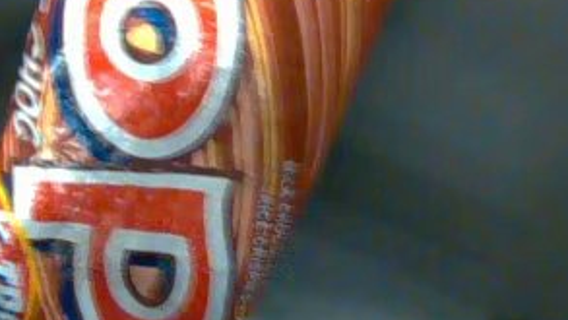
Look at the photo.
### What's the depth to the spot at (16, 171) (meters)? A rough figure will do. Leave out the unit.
0.08

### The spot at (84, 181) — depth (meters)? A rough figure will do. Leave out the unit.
0.08

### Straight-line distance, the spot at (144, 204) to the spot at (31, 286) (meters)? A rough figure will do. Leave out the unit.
0.02

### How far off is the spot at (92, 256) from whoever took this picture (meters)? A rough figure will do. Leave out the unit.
0.08

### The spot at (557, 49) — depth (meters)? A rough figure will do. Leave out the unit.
0.09

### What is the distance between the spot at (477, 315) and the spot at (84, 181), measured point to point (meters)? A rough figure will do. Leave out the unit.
0.06

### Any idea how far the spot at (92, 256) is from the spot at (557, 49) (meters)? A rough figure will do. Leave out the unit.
0.07

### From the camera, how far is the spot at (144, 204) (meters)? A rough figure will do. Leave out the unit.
0.08

